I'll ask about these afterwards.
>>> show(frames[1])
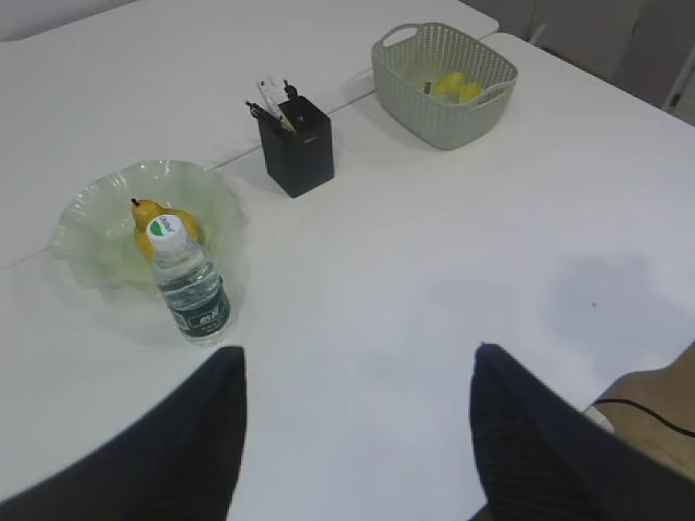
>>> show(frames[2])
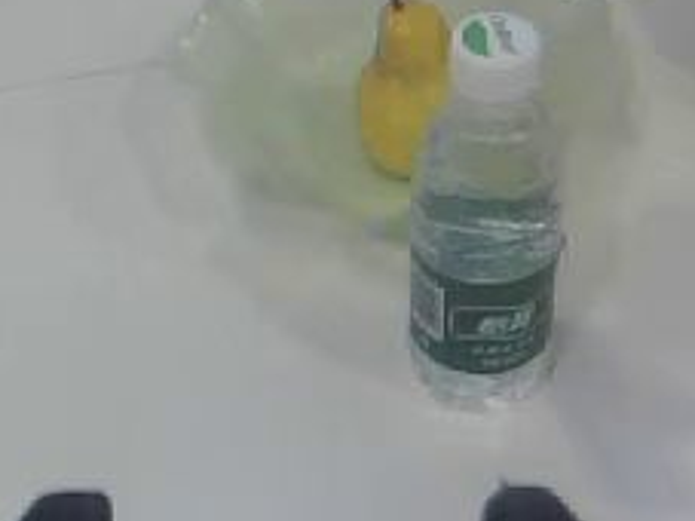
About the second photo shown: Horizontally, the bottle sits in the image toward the right.
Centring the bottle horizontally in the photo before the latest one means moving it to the right.
